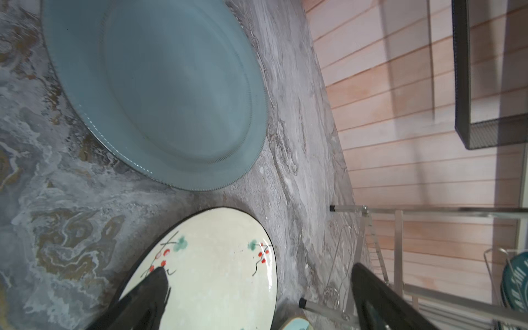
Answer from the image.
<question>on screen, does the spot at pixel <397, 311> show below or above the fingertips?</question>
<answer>below</answer>
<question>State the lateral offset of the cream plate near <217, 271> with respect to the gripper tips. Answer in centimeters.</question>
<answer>left: 4.6 cm</answer>
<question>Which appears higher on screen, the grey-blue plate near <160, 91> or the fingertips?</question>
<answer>the grey-blue plate near <160, 91></answer>
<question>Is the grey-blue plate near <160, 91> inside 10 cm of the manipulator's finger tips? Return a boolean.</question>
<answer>false</answer>
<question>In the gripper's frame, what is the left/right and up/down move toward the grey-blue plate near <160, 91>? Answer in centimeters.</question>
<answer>left: 9.5 cm, up: 7.0 cm</answer>
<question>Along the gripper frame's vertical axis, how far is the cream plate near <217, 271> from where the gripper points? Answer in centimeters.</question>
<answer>down: 9.9 cm</answer>
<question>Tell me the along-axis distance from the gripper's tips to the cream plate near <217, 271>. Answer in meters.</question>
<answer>0.072 m</answer>
